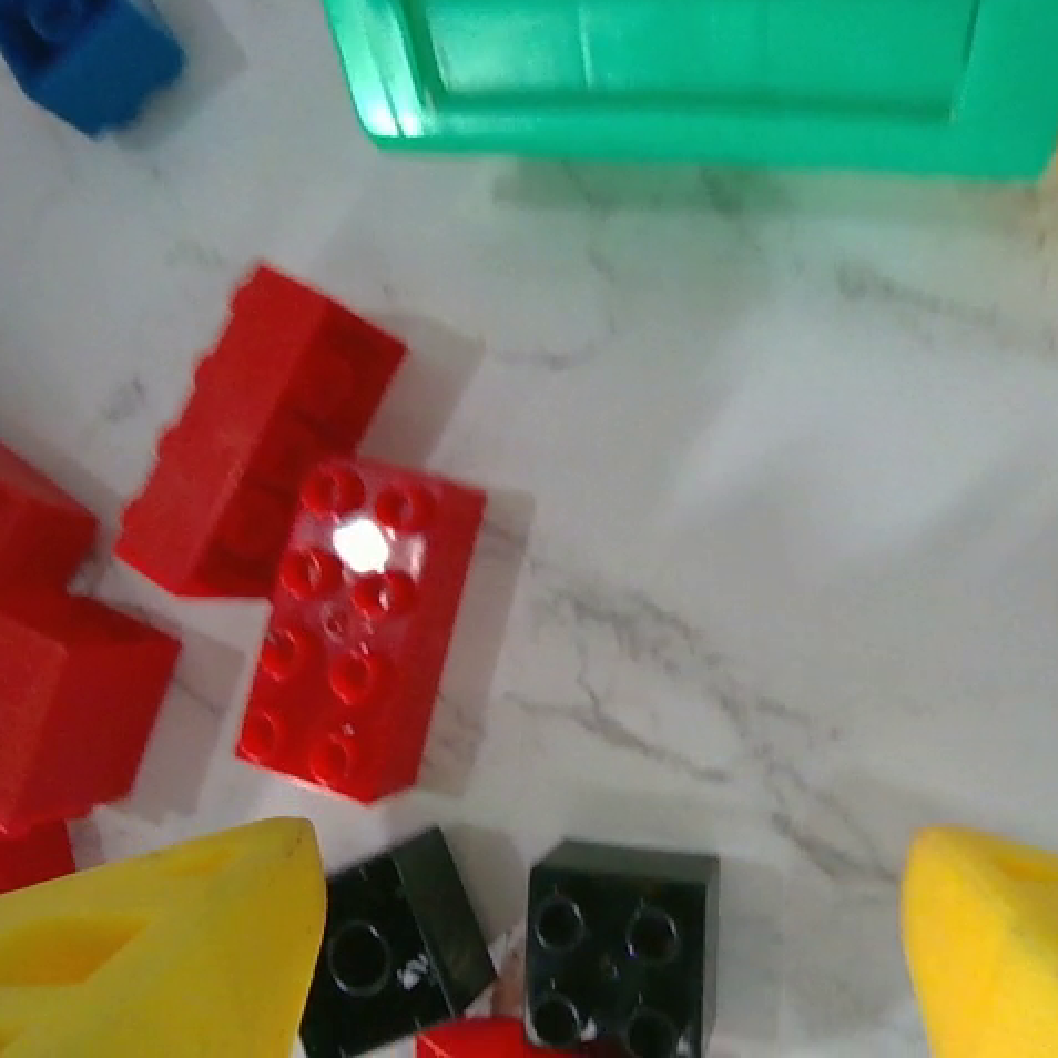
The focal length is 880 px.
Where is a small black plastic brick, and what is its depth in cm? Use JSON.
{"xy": [619, 959], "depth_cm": 14.6}
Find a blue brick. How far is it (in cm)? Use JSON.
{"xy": [87, 54], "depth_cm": 19.2}
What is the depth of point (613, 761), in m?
0.170
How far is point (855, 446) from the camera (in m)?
0.164
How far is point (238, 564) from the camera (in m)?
0.175
